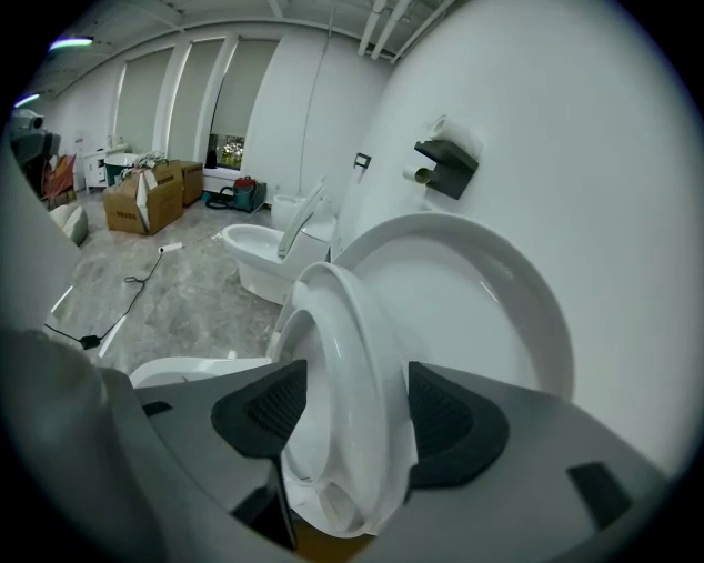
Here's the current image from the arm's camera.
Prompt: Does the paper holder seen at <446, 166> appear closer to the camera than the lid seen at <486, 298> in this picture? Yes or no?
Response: No

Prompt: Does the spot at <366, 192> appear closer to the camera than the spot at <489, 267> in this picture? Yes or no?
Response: No

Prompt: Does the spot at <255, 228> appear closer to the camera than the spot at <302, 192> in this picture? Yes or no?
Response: Yes

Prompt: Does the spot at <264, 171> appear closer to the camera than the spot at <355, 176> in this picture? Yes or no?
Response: No

